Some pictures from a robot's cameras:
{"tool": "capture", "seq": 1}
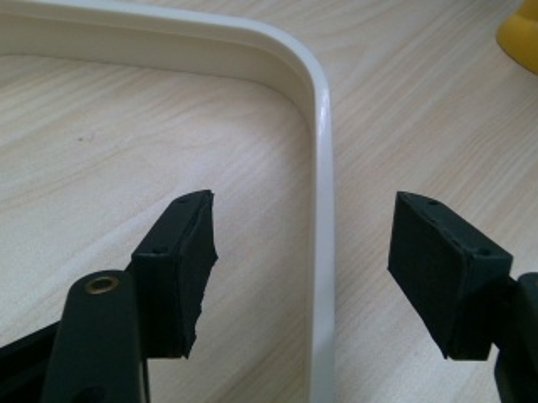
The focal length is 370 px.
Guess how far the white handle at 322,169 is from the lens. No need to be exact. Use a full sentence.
Relative to the camera, the white handle at 322,169 sits at a depth of 12 centimetres.
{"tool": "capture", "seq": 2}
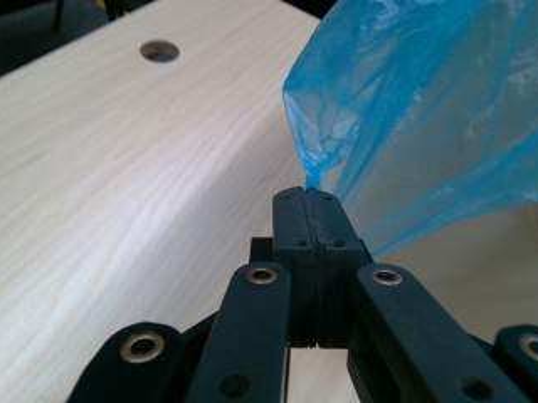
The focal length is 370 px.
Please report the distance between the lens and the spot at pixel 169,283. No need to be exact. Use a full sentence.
The estimated depth of the spot at pixel 169,283 from the camera is 30 centimetres.
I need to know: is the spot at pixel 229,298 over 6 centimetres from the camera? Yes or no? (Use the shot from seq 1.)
Yes.
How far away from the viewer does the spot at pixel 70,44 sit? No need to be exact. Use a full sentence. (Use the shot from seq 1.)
The spot at pixel 70,44 lies at roughly 17 centimetres from the camera.
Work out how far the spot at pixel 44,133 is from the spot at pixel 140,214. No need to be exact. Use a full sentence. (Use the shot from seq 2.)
Taking depth into account, the spot at pixel 44,133 and the spot at pixel 140,214 are 14 centimetres apart.
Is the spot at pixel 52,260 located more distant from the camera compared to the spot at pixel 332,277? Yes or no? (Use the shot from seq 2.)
Yes.
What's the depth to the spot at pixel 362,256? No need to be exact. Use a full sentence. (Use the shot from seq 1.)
Looking through the camera, the spot at pixel 362,256 is about 14 centimetres away.
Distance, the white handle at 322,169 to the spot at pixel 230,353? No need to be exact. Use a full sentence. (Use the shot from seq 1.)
Taking depth into account, the white handle at 322,169 and the spot at pixel 230,353 are 7 centimetres apart.
